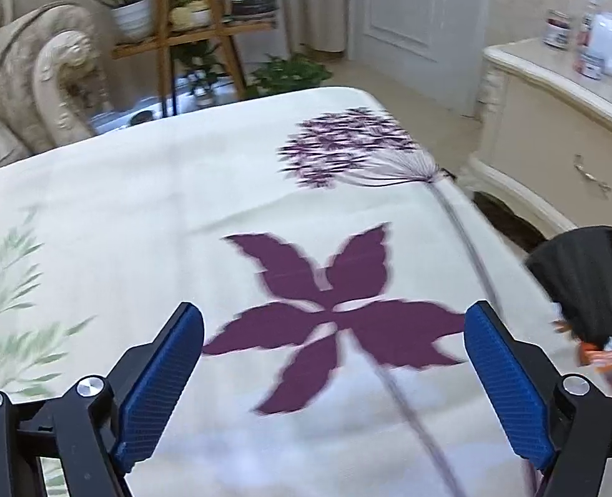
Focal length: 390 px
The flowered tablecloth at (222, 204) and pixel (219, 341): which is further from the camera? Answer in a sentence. Seen from the camera, of the flowered tablecloth at (222, 204) and pixel (219, 341) the further one is the flowered tablecloth at (222, 204).
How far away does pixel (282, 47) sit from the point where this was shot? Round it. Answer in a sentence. Seen from the camera, pixel (282, 47) lies at a depth of 72 inches.
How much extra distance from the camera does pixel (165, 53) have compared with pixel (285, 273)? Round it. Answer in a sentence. In this image, pixel (165, 53) is behind pixel (285, 273) by roughly 35 inches.
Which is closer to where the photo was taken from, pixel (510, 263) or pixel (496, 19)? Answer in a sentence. Of pixel (510, 263) and pixel (496, 19), the shallower in depth is pixel (510, 263).
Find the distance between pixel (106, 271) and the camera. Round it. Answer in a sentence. Pixel (106, 271) sits 9 inches from the camera.
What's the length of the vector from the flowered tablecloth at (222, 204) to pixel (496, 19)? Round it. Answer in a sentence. Pixel (496, 19) lies at a distance from the flowered tablecloth at (222, 204) of about 59 inches.
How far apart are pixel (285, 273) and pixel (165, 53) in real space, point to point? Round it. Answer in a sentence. The distance from pixel (285, 273) to pixel (165, 53) is 47 inches.
